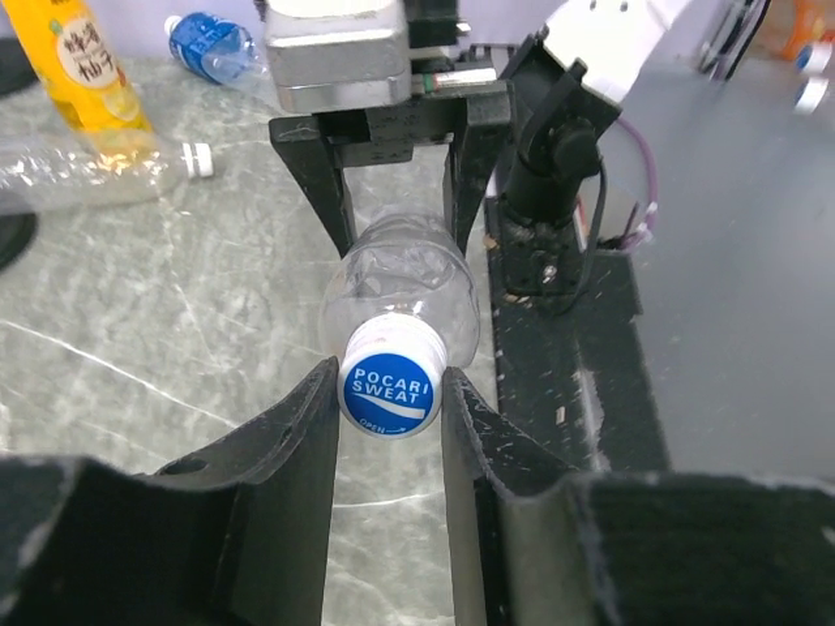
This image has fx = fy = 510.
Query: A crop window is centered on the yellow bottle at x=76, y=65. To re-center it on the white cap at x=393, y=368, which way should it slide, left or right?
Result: Right
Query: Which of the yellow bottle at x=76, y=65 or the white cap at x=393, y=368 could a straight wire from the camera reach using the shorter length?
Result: The white cap
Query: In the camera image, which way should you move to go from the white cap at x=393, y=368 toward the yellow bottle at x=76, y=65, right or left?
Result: Left
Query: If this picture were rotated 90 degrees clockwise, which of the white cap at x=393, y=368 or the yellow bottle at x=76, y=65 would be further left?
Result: The white cap
